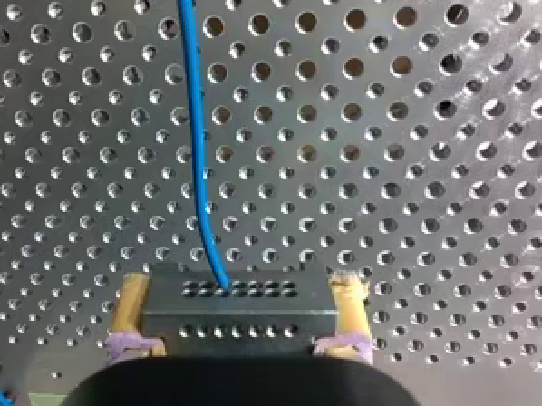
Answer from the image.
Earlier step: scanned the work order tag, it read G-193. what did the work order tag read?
G-193

Please give distance of the black connector near column 238, row 312 from the point at column 519, row 158.
about 20.0 centimeters

Checking: how far is the black connector near column 238, row 312 from my camera right now?
about 10.6 centimeters

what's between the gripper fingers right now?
dark grey connector-like block

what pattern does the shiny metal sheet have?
rows of round holes

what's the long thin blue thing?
cable

